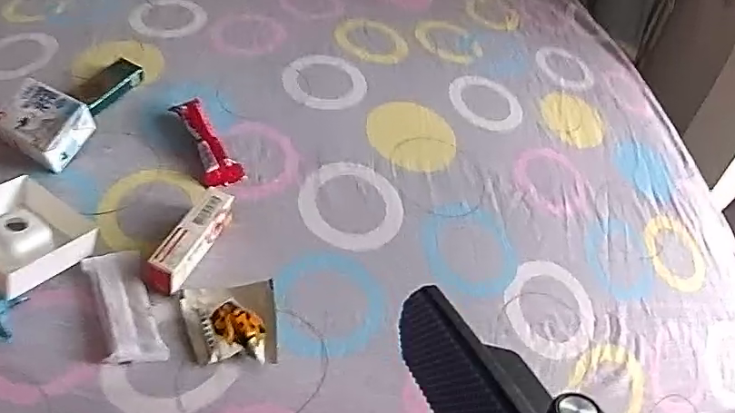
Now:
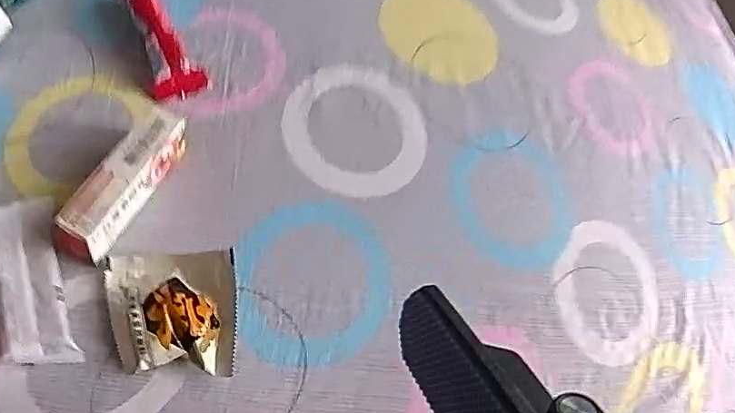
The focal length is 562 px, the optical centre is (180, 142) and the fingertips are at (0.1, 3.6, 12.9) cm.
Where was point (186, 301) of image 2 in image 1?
[241, 315]
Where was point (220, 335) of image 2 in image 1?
[266, 337]
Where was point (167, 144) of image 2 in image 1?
[222, 213]
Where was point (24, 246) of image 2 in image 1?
[122, 281]
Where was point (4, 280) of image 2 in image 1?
[109, 303]
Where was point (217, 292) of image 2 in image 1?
[262, 310]
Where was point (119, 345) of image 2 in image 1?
[194, 346]
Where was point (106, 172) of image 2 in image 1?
[181, 229]
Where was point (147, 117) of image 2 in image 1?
[204, 195]
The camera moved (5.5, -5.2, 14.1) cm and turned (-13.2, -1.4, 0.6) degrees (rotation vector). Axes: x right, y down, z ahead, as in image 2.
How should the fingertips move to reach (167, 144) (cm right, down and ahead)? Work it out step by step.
Match in image 1: (222, 213)
Lens distortion: small
With the camera's turn undone = (222, 213) rotated by (13.2, 1.4, -0.6) degrees = (236, 82)
Parallax in x = 236 - 167 = 69 px
Pixels from centre = 236 - 180 = 56 px
Depth = (focal length * move right - pixels from centre * move ahead) / parallax = (562 * 5.5 - 56 * 14.1) / 69 = (3091 - 789.6) / 69 = 2301.4 / 69 = 33.4 cm
Right of the camera = (x - centre x) * depth / focal length = (167 - 180) * 33.4 / 562 = -0.8 cm
Down from the camera = (y - centre y) * depth / focal length = (144 - 142) * 33.4 / 562 = 0.1 cm
From the fingertips = (right, down, depth) - fingertips = (-0.8, 0.1, 33.4) - (0.1, 3.6, 12.9) = (-0.9, -3.5, 20.5) cm
Is that point where the fingertips would close? no
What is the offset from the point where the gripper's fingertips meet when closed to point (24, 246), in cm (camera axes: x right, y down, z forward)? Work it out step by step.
Match in image 1: (122, 281)
Lens distortion: small
With the camera's turn undone = (122, 281) rotated by (13.2, 1.4, -0.6) degrees = (138, 149)
Parallax in x = 138 - 24 = 114 px
Pixels from centre = 138 - 180 = -42 px
Depth = (focal length * move right - pixels from centre * move ahead) / parallax = (562 * 5.5 - (-42) * 14.1) / 114 = (3091 - (-592.2)) / 114 = 3683.2 / 114 = 32.3 cm
Right of the camera ~ -9.3 cm
Down from the camera ~ 6.2 cm
From the fingertips = (right, down, depth) - fingertips = (-9.3, 6.2, 32.3) - (0.1, 3.6, 12.9) = (-9.4, 2.6, 19.4) cm
Is that point where the fingertips would close? no
